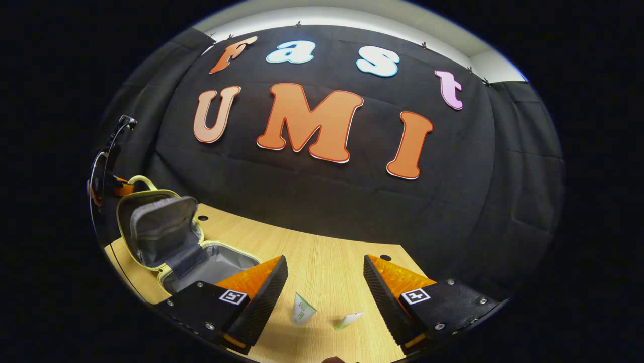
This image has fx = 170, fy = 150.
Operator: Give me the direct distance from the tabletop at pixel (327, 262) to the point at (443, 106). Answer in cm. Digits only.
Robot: 89.1
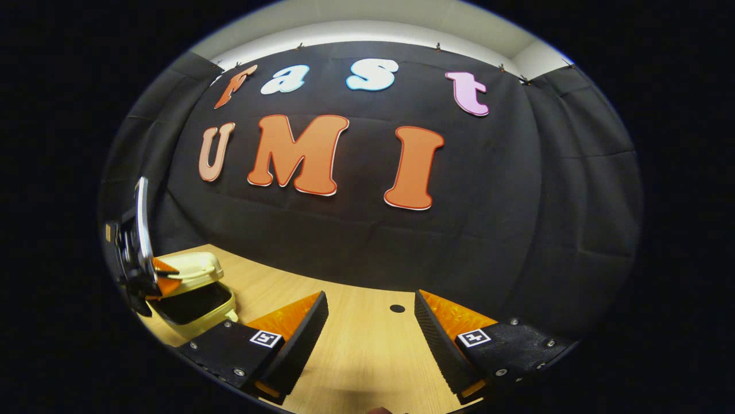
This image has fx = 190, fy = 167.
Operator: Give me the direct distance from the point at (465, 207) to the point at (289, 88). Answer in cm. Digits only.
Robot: 87.3
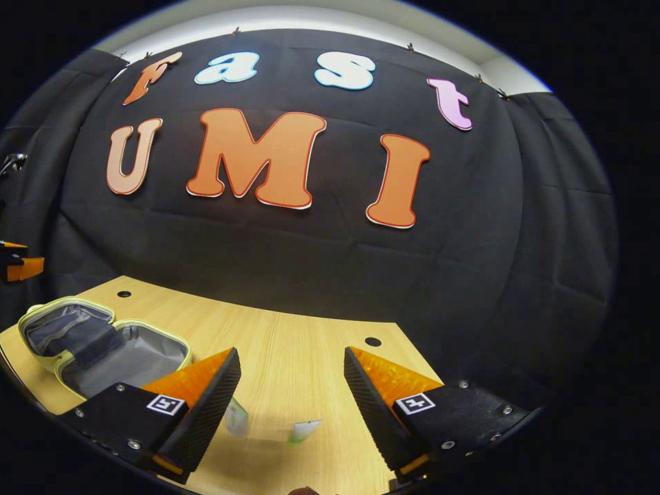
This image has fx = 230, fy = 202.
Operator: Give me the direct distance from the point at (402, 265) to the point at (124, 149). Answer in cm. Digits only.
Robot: 104.0
